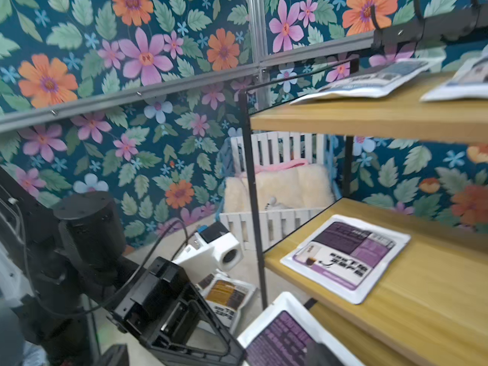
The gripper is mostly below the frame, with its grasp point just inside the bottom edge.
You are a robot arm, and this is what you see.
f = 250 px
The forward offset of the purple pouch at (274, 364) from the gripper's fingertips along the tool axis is 68 mm.
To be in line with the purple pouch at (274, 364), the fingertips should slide 50 mm right.
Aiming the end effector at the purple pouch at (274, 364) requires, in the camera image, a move down.
